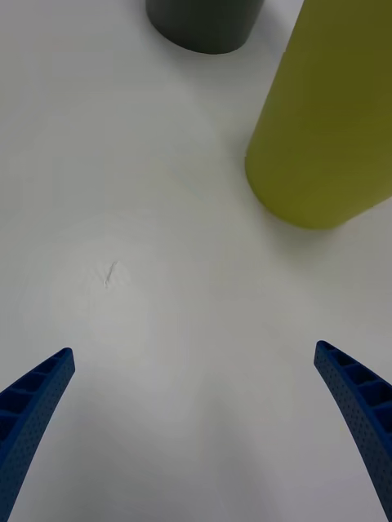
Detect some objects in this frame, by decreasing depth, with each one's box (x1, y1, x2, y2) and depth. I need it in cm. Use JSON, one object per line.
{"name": "dark gray cup", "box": [146, 0, 263, 54], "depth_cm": 40.4}
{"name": "yellow-green cup", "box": [246, 0, 392, 228], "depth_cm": 26.8}

